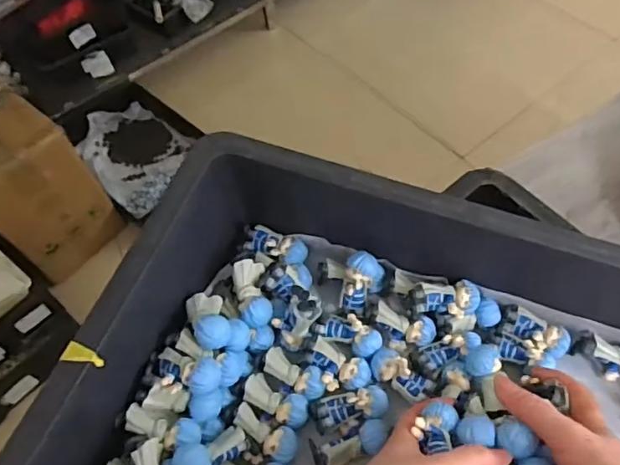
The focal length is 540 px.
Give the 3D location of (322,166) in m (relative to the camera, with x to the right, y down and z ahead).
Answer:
(0.012, -0.052, 0.446)

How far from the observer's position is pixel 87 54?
5.550 ft

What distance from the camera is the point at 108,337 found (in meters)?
0.375

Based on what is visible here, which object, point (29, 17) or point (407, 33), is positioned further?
point (407, 33)

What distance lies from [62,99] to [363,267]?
4.970 feet

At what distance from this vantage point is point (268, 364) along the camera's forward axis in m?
0.441

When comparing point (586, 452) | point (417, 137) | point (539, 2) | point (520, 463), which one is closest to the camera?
point (586, 452)

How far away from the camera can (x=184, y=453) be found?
38.6cm

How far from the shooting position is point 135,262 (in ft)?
1.312

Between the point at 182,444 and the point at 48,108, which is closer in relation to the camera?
the point at 182,444

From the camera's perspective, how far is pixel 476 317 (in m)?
0.466

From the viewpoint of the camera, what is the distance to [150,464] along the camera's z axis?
0.370m

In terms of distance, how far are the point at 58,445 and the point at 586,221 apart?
0.738 meters

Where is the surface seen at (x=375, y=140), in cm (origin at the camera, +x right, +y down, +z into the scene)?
(20.6, -27.1, 167.4)

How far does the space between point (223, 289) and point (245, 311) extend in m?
0.056

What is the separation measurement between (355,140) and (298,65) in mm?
635

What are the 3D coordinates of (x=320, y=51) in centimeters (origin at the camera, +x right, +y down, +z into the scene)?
(5.1, -68.4, 216.9)

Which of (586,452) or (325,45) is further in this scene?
(325,45)

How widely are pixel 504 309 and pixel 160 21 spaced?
5.236ft

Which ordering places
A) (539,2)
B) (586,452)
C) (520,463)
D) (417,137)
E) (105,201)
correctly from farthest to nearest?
(539,2) → (417,137) → (105,201) → (520,463) → (586,452)

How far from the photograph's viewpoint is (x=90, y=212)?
1426 millimetres

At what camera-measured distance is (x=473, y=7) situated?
2199mm

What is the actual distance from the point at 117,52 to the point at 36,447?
5.206 feet
